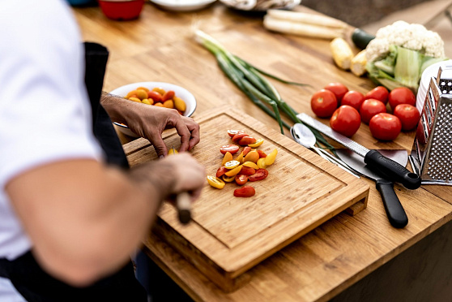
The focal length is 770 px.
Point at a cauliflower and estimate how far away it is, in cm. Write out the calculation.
Location: (402, 54)
Opposite edges: (367, 70), (440, 37)
Size in the image = sqrt((440 - 367)**2 + (70 - 37)**2) = 80 px
Physical size ~ 17.9 cm
Distance = focal length * physical size / size in the image = 770 * 17.9 / 80 = 172.3 cm
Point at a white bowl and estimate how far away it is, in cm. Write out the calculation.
Location: (150, 87)
Opposite edges: (110, 93), (192, 94)
Size in the image = sqrt((192 - 110)**2 + (94 - 93)**2) = 82 px
Physical size ~ 17.4 cm
Distance = focal length * physical size / size in the image = 770 * 17.4 / 82 = 163.4 cm
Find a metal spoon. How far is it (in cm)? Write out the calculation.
Location: (310, 142)
Opposite edges: (292, 127), (359, 177)
Size in the image = sqrt((359 - 292)**2 + (177 - 127)**2) = 84 px
Physical size ~ 17.1 cm
Distance = focal length * physical size / size in the image = 770 * 17.1 / 84 = 156.8 cm
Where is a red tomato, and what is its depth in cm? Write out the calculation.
Location: (346, 120)
Opposite edges: (333, 114), (359, 127)
Size in the image = sqrt((359 - 333)**2 + (127 - 114)**2) = 29 px
Physical size ~ 6.0 cm
Distance = focal length * physical size / size in the image = 770 * 6.0 / 29 = 159.3 cm
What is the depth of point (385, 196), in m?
1.410
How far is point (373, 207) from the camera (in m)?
1.412
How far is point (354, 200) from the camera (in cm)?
136.2
